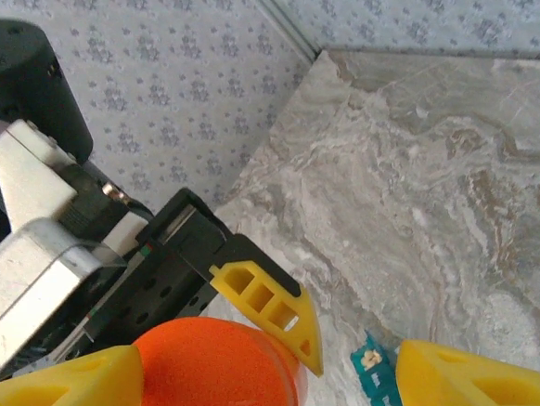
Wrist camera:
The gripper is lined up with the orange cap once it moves eleven millimetres left and two millimetres down.
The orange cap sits eighty-eight millimetres from the camera.
